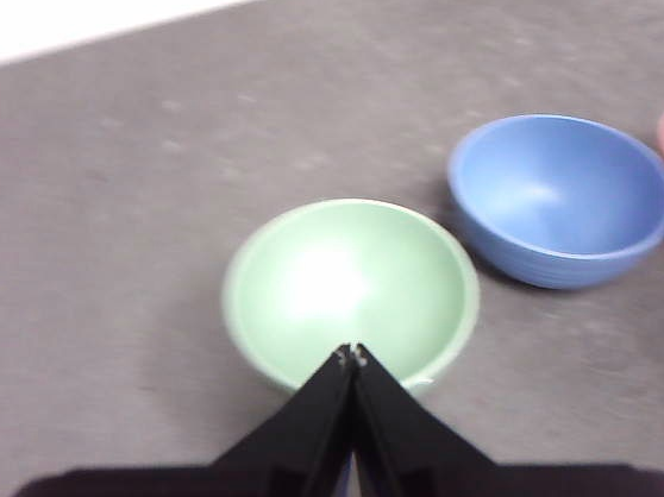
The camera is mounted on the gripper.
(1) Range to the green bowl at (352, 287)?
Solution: about 0.396 m
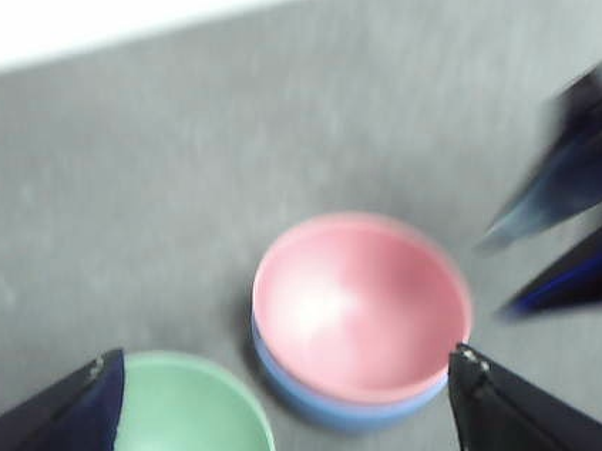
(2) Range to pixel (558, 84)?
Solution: about 0.841 m
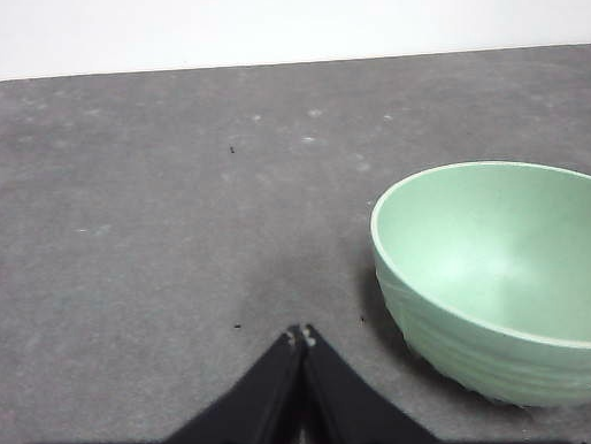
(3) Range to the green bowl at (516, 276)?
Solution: about 0.306 m
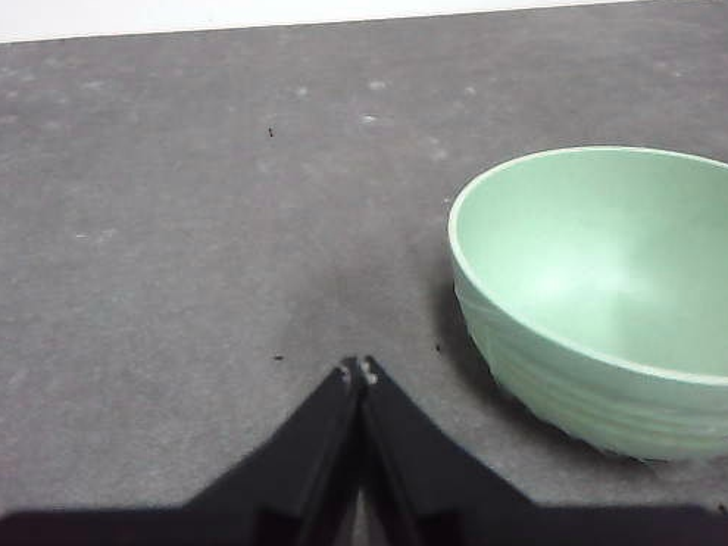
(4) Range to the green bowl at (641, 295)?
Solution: about 0.308 m
